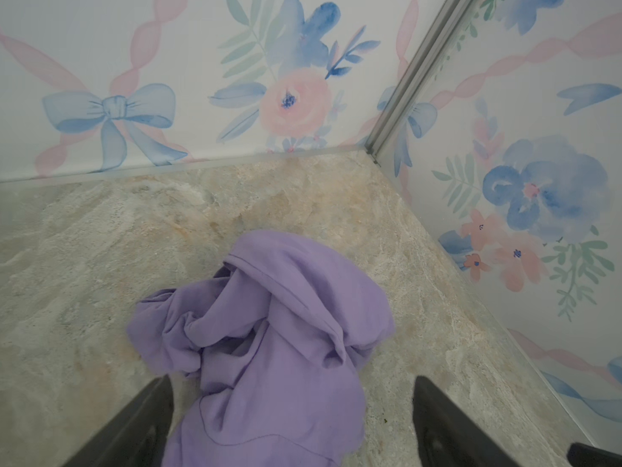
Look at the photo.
The off-center distance of the cloth seen at column 276, row 328 from the gripper centerline is 1 cm left.
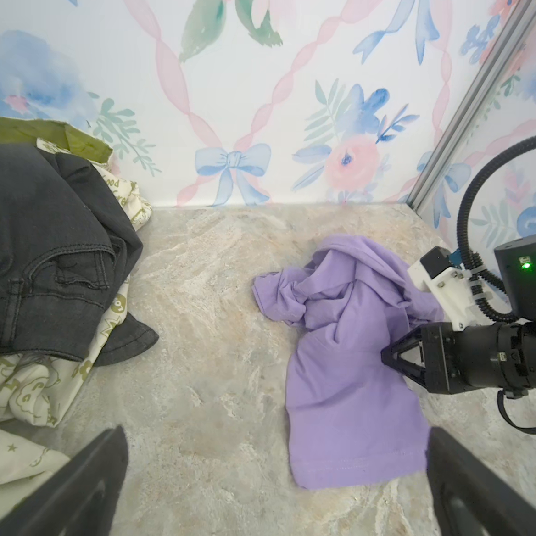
The off-center distance of the cloth seen at column 359, row 426 from the gripper centerline is 10 cm right.
